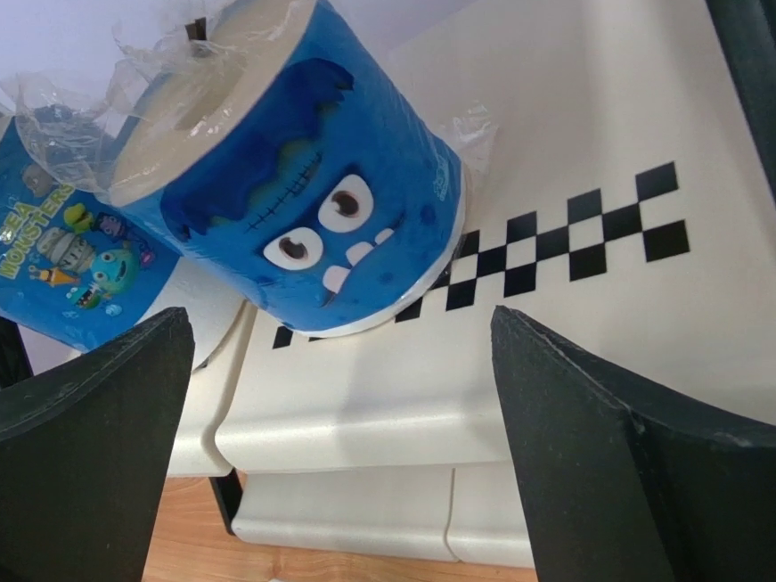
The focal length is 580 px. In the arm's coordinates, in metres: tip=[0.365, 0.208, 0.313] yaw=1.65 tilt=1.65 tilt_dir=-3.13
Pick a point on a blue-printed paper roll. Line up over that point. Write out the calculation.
Blue-printed paper roll: at (287, 173)
Going straight down, the gripper lands at: (473, 424)
Gap right in the picture ≈ -0.009 m
Gap up in the picture ≈ 0.056 m
Picture right, in the arm's axes = (cos(yaw), sin(yaw)) = (cos(1.65), sin(1.65)) = (-0.079, 0.997)
Picture up, in the arm's axes = (-sin(yaw), cos(yaw)) = (-0.997, -0.079)
Move = gap right × picture right + gap up × picture up = -0.009 × (-0.079, 0.997) + 0.056 × (-0.997, -0.079) = (-0.055, -0.013) m
Target = tip + move = (0.365, 0.208) + (-0.055, -0.013) = (0.310, 0.195) m
Distance to move = √((-0.055)² + (-0.013)²) = 0.057 m
Lined up to begin with (within 0.02 m)? 0.057 ≥ 0.02, so no
